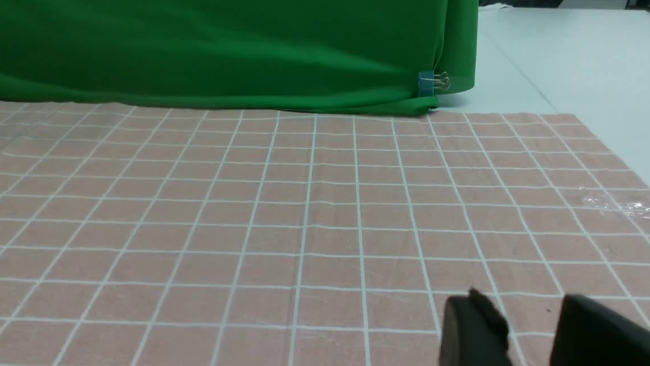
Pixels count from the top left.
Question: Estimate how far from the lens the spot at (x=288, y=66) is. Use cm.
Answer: 64.3

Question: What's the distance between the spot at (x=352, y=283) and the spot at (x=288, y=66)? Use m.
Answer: 0.370

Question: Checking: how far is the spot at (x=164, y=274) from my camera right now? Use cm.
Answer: 36.1

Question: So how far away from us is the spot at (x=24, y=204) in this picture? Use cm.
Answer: 44.5

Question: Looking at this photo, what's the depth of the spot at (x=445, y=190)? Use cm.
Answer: 45.0

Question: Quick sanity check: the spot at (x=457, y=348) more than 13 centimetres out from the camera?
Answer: no

